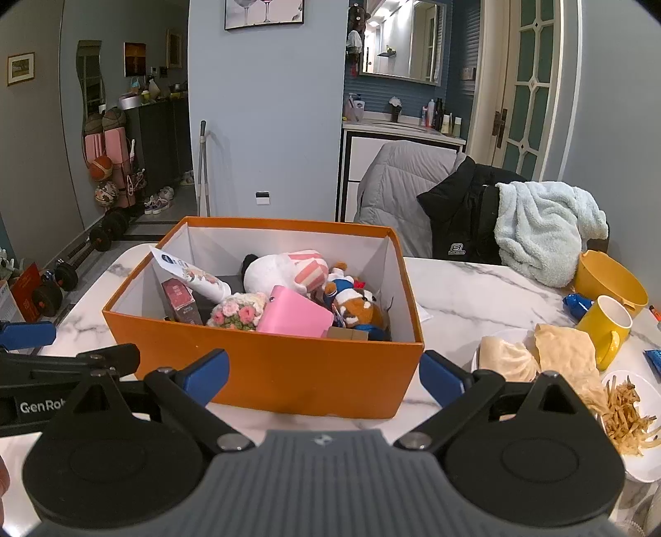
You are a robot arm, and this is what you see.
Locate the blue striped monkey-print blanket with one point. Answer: I can't find the blue striped monkey-print blanket in this picture.
Locate the pale blue blanket and estimate the distance from the camera (metres). Answer: [541, 227], 0.52 meters
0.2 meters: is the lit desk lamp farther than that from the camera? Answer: This image doesn't seem to have a lit desk lamp in it.
From this vantage point, how far off is the spot at pixel [80, 165]? Answer: 1.79 meters
So how far is the spot at pixel [387, 405] from the brown stuffed animal at [360, 310]? Answer: 0.11 meters
